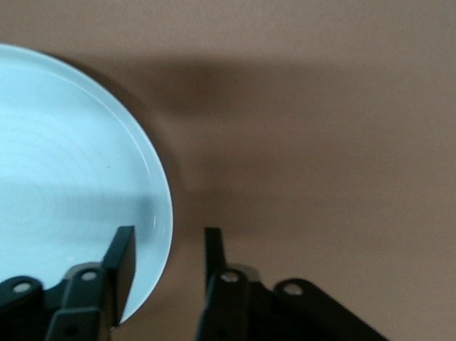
Query: Would the gripper still be short of the plate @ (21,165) after advancing 0.82 inches in the direction it points?
Result: yes
Query: Left or right: which way must the jaws travel to line up with the plate?
Result: left
Query: how much up/down does the arm need to go, in the gripper's own frame, to face the plate straight on
Use inches. Roughly is fine.
Result: 1 inch up
